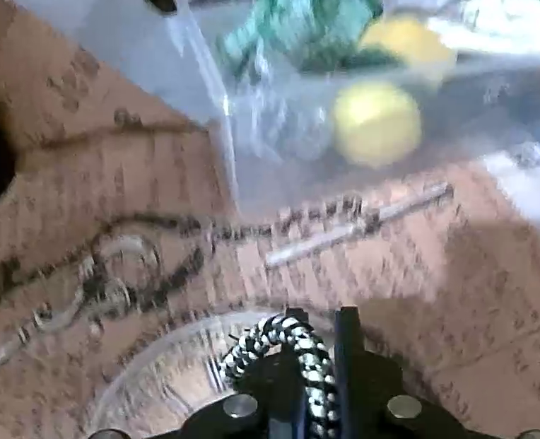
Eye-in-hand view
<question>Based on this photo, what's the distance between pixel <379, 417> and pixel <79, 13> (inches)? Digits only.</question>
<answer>10.5</answer>
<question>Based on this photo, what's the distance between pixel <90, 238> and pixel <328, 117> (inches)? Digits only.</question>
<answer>5.1</answer>
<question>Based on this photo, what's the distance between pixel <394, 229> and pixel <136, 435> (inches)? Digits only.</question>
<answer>5.8</answer>
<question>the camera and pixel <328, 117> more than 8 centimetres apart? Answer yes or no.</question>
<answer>yes</answer>
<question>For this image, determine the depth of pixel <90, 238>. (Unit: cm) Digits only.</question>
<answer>20.6</answer>
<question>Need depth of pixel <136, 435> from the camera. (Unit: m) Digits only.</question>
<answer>0.135</answer>
